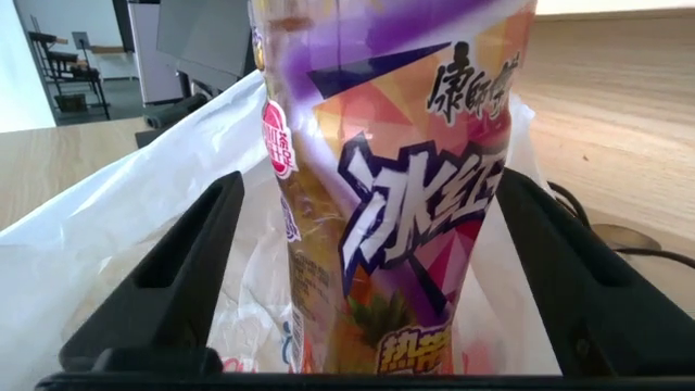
[request] Please verify whether the lens is less than 70 in from the spot at pixel column 73, row 64. (yes/no)
[reply] No
[request] Is the bag at column 119, row 217 nearer than 3 in to the camera or not? (yes/no)
[reply] No
[request] Are the camera and the bottle at column 391, row 196 separated by more than 6.7 in? (yes/no)
[reply] No
